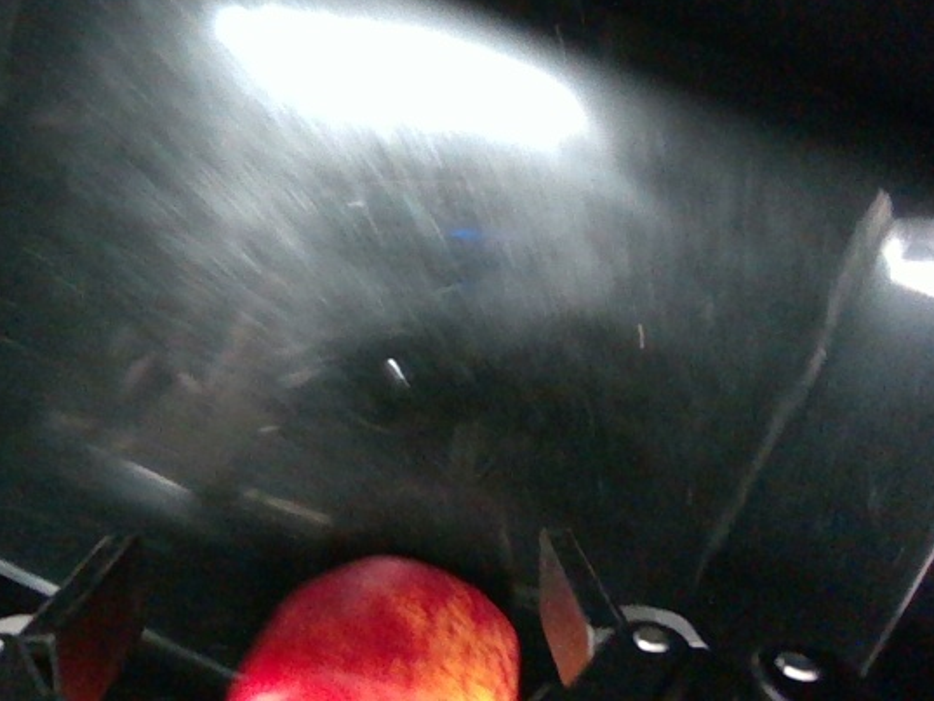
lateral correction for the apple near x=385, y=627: 1.0 cm right
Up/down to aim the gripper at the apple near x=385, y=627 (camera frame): down
